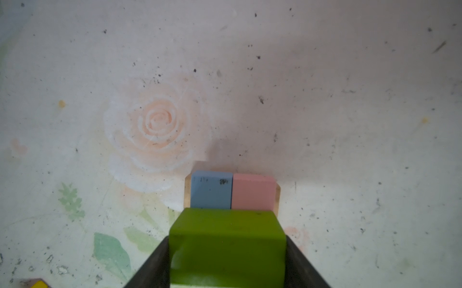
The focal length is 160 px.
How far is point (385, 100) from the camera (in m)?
0.125
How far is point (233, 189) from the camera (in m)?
0.111
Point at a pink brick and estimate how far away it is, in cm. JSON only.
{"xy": [254, 191], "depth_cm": 11.0}
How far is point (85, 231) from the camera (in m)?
0.154
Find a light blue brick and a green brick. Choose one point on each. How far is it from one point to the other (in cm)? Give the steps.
Light blue brick: at (211, 189), depth ≈ 11.1 cm
Green brick: at (224, 259), depth ≈ 8.2 cm
Gap across the image ≈ 2.9 cm
Depth gap = 11.1 − 8.2 = 2.9 cm
Total distance = √(gap across the image² + depth gap²) = √(2.9² + 2.9²) = 4.1 cm
